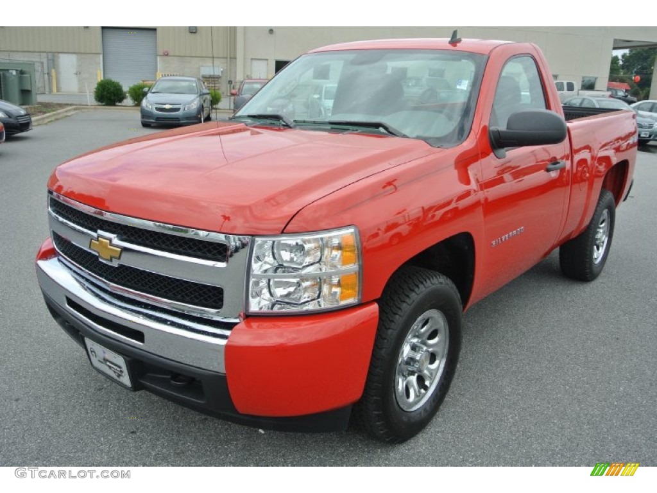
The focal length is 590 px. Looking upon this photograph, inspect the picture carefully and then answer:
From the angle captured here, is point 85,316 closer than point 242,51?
Yes

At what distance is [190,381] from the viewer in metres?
2.39

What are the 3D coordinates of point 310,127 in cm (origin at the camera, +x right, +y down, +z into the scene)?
(-11, -69, 341)

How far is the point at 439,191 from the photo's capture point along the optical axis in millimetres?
2701

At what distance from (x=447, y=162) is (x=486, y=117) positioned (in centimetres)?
55

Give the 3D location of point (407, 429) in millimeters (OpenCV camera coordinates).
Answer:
(369, 853, 2752)

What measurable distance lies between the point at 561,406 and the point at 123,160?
2.58 meters

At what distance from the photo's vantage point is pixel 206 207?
222 centimetres

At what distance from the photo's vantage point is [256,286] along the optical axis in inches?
86.4

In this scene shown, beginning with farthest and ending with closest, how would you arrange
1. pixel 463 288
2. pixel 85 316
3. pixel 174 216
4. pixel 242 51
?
pixel 242 51 > pixel 463 288 > pixel 85 316 > pixel 174 216

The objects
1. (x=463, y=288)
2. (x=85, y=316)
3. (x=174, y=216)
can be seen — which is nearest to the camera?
(x=174, y=216)

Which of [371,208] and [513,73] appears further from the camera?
[513,73]

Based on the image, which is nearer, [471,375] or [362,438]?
[362,438]

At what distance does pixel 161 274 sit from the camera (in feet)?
7.64

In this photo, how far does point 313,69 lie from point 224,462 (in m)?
2.56

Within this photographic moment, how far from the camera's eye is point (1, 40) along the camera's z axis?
40125mm

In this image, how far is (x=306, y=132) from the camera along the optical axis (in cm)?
329

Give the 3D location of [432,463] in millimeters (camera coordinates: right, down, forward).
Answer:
(477, 991, 2703)

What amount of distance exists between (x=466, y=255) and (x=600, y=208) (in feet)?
7.77

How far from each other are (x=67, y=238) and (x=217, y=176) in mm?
886

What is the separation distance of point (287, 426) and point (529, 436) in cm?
130

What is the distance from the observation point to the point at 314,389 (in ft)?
7.38

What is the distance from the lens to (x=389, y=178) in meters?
2.50
